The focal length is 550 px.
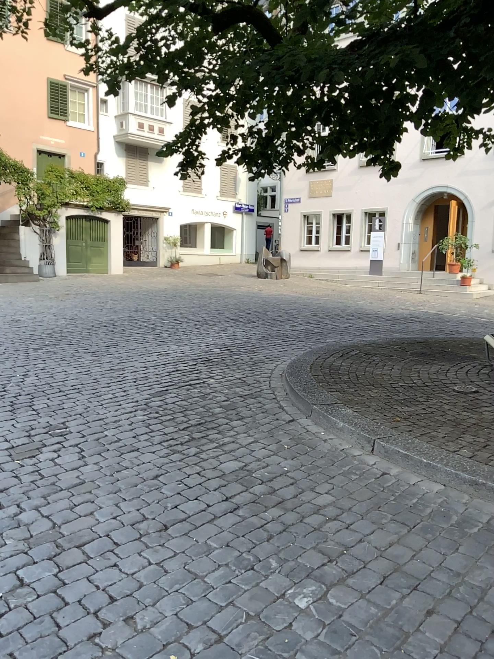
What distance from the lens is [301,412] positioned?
4574mm

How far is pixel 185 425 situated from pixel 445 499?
2038mm

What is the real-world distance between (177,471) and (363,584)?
1.47 m

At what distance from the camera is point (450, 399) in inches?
186

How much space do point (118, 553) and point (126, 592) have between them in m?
0.29

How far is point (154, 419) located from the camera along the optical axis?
441 cm

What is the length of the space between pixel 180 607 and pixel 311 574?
0.59 meters

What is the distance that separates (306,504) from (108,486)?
3.79 feet

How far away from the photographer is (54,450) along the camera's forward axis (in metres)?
3.72

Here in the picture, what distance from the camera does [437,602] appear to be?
2219mm

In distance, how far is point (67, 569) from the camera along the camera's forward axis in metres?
2.42

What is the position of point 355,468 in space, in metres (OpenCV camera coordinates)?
(0.68, 0.90, 3.49)

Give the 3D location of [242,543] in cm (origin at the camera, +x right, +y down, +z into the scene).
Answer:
(-3, 104, 263)

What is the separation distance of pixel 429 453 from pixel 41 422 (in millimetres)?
2900

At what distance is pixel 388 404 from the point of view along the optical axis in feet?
15.0

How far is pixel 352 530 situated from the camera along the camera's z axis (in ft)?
9.02

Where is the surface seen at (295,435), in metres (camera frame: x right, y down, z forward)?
(0.36, 0.81, 4.12)

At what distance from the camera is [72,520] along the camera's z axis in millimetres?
2818
